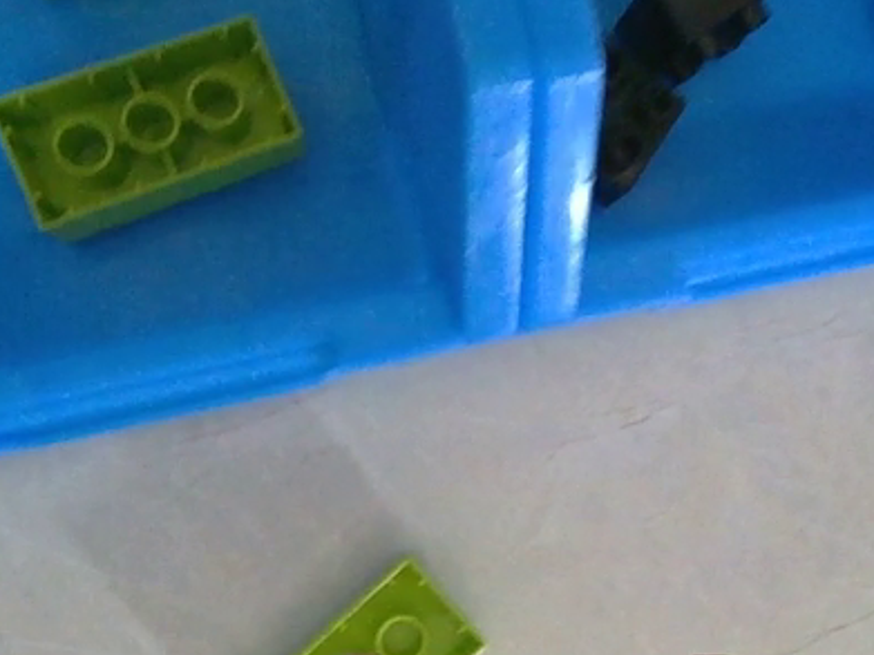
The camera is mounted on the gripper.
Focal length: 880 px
Question: Tell me how far into the scene the green brick at (x=119, y=141) sits, measured from the camera.
1) 0.097 m
2) 0.210 m
3) 0.143 m
4) 0.066 m
Answer: 2

Question: Looking at the green brick at (x=119, y=141), how wide is it?
1) 0.017 m
2) 0.035 m
3) 0.008 m
Answer: 2

Question: how long is the green brick at (x=119, y=141) actually, not in the image
1) 0.063 m
2) 0.287 m
3) 0.135 m
4) 0.030 m
Answer: 1

